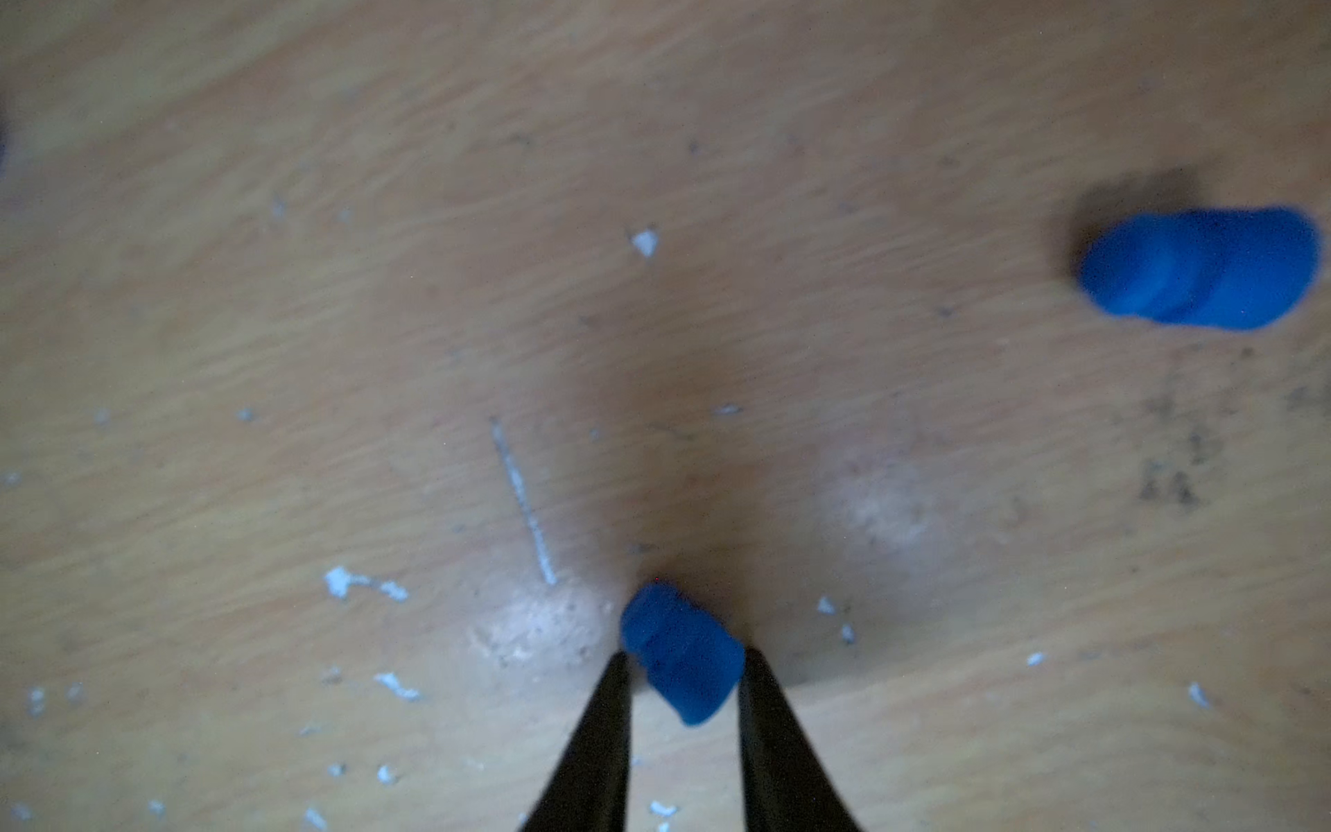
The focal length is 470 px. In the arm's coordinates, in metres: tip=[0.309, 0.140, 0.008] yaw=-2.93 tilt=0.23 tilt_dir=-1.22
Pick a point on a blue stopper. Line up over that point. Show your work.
Blue stopper: pixel (1222, 270)
Spot straight below the gripper: (677, 678)
Offset right in the image ≈ 0.072 m
Offset up in the image ≈ 0.074 m
Image right, in the arm's axes = (cos(yaw), sin(yaw)) = (cos(-2.93), sin(-2.93)) = (-0.978, -0.210)
Image up, in the arm's axes = (-sin(yaw), cos(yaw)) = (0.210, -0.978)
Move = offset right × image right + offset up × image up = 0.072 × (-0.978, -0.210) + 0.074 × (0.210, -0.978) = (-0.055, -0.087) m
New position = tip + move = (0.309, 0.140) + (-0.055, -0.087) = (0.254, 0.053) m
Distance to move = √((-0.055)² + (-0.087)²) = 0.103 m
Already lined up (within 0.02 m)? 0.103 ≥ 0.02, so no
